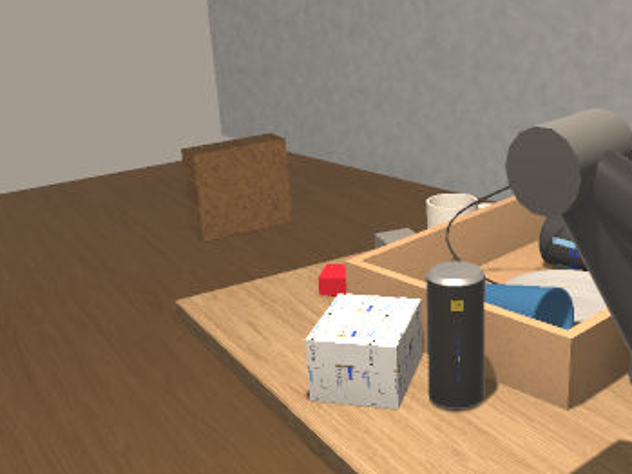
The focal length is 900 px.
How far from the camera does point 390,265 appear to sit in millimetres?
1046

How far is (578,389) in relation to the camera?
826mm

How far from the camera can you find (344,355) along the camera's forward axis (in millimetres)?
841

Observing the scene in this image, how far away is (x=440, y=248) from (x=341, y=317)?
0.844ft

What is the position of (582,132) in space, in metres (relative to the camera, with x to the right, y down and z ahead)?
(0.175, -0.068, 0.591)

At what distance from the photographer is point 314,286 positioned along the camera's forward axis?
1.142 m

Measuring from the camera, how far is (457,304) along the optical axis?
794mm

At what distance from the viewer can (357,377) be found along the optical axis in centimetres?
84.5

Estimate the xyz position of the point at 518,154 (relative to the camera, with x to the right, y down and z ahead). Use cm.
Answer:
(13.8, -5.6, 61.3)

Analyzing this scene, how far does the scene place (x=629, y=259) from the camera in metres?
0.585

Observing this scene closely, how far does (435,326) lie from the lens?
812 millimetres

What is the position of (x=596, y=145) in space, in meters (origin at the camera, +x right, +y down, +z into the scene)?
(0.185, -0.060, 0.591)

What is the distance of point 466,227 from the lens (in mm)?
1125
